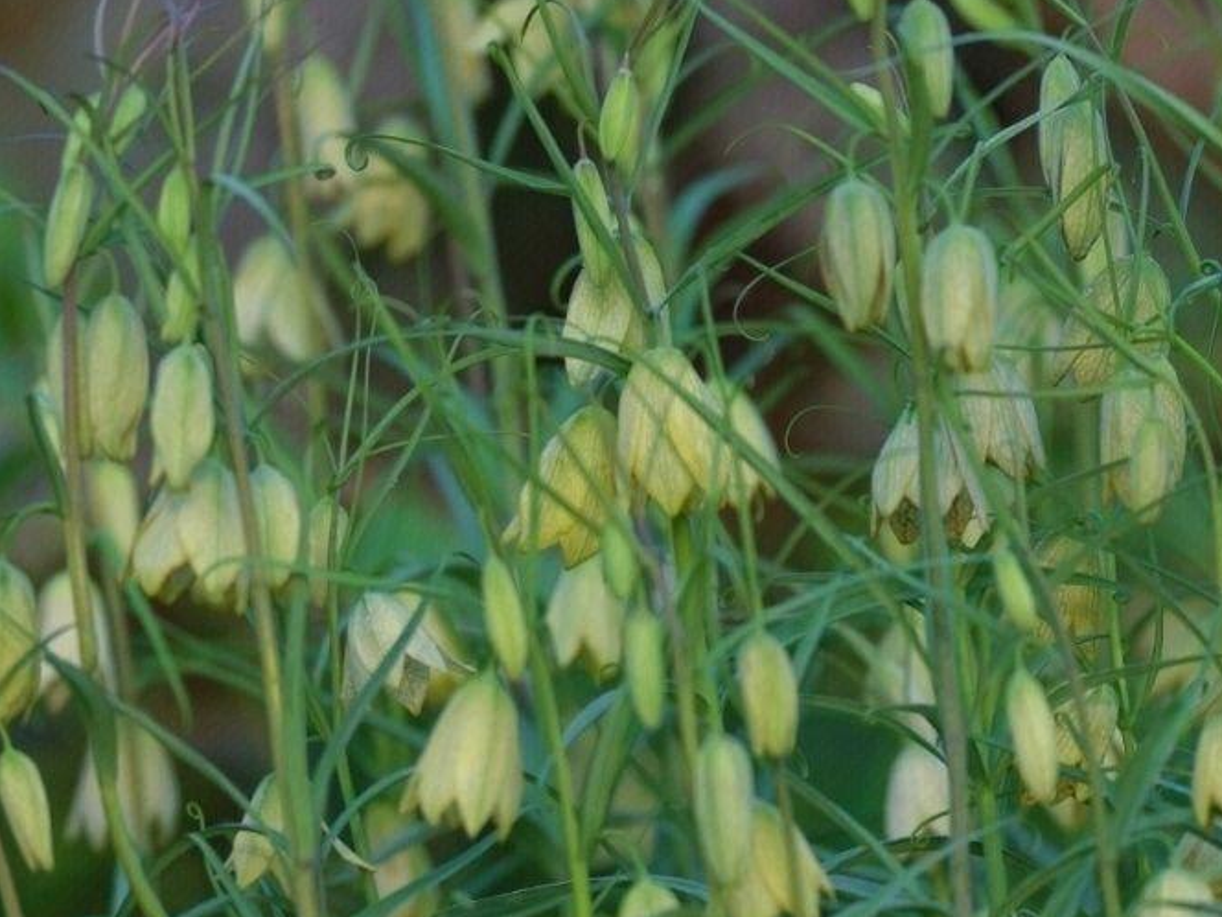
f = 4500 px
- Need the flower bud at <1072, 155>'s length. Give it in mm. Number only.
= 35
- how wide the flower bud at <1072, 155> is? Give it in mm. Number only.
= 12
- For this image, determine the depth of the flower bud at <1072, 155>. Give it in mm. Number only.
= 781
